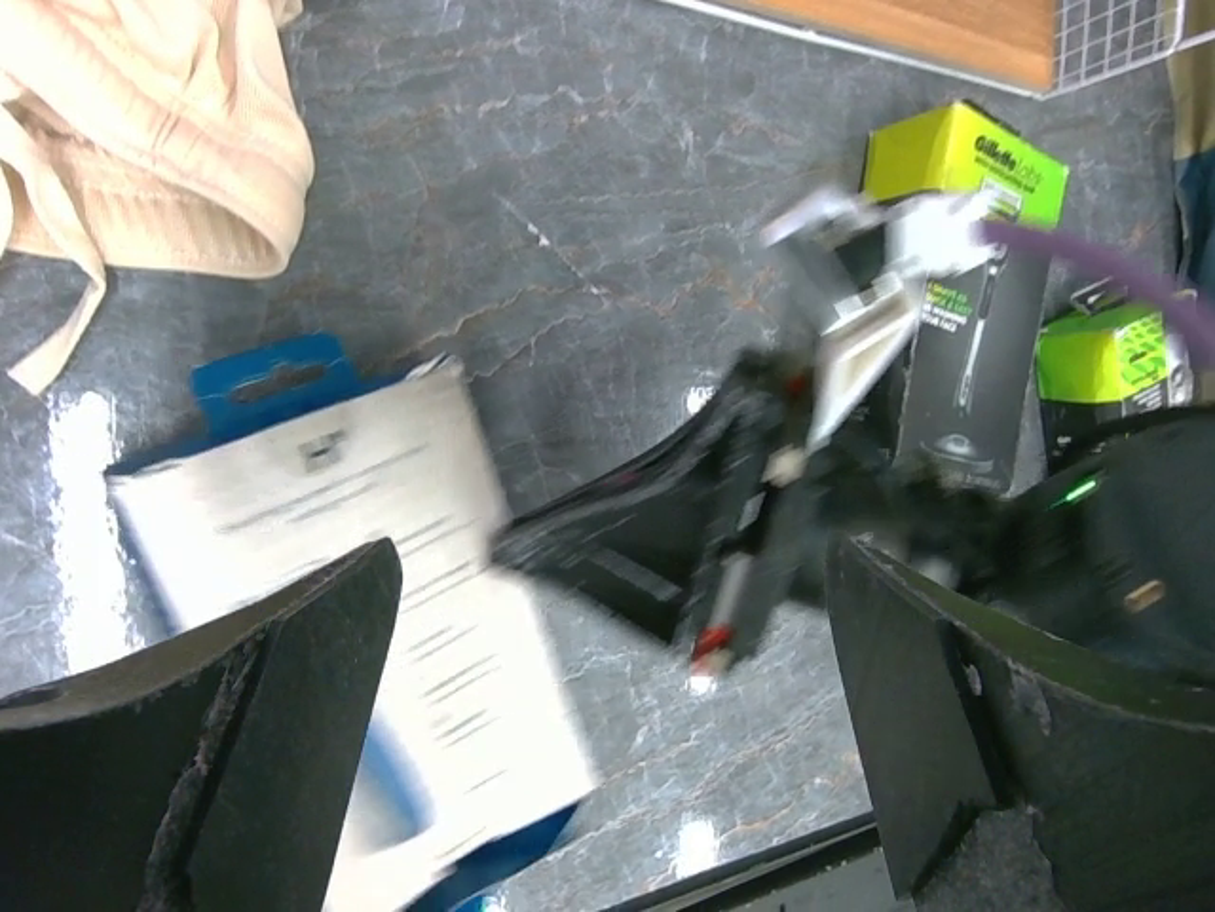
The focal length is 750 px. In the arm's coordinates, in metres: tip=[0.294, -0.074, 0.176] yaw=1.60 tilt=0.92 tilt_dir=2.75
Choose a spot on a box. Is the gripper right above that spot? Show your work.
Box: pixel (959, 384)
Spot straight below the gripper: (438, 488)
Offset right in the picture ≈ 0.262 m
Offset up in the picture ≈ 0.038 m
Picture right, in the arm's axes = (cos(yaw), sin(yaw)) = (cos(1.60), sin(1.60)) = (-0.029, 1.000)
Picture up, in the arm's axes = (-sin(yaw), cos(yaw)) = (-1.000, -0.029)
Move = offset right × picture right + offset up × picture up = 0.262 × (-0.029, 1.000) + 0.038 × (-1.000, -0.029) = (-0.046, 0.261) m
Goal = tip + move = (0.294, -0.074) + (-0.046, 0.261) = (0.248, 0.187) m
Length of the move = √((-0.046)² + 0.261²) = 0.265 m
Lined up (within 0.02 m)? 0.265 ≥ 0.02, so no
